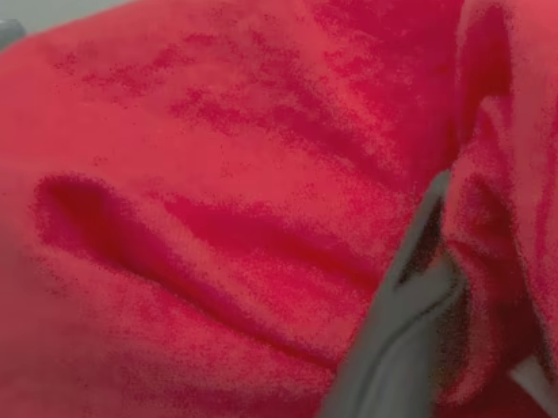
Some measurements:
**Question:** what is distance between the spot at pixel (192, 195) and the spot at pixel (53, 85)
Give it in millimeters.
**Answer:** 27

**Question:** From where this photo was taken, how far away is the spot at pixel (53, 85), in millimeters?
**Answer:** 105

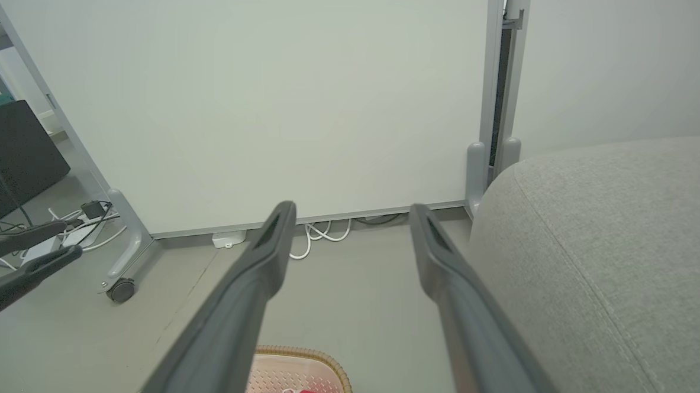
**Question:** what is distance between the spot at pixel (34, 344) and the spot at pixel (556, 124)
Give it in millimeters.
**Answer:** 1364

**Question:** From where this photo was taken, how far away is the spot at pixel (282, 123), in millimeters?
**Answer:** 657

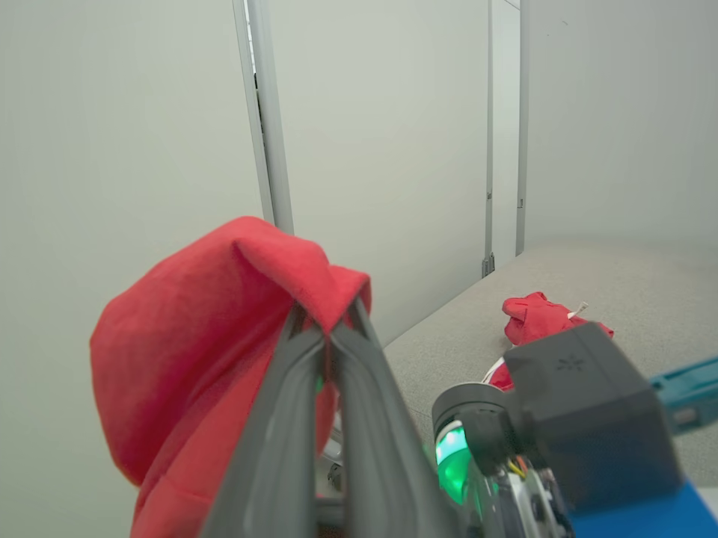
**Question:** what is distance between the spot at pixel (443, 154) and the spot at pixel (542, 108)
Give it in millimeters.
**Answer:** 397

**Question:** From where this photo was taken, how far away is the spot at pixel (108, 481), in millimeters?
**Answer:** 557

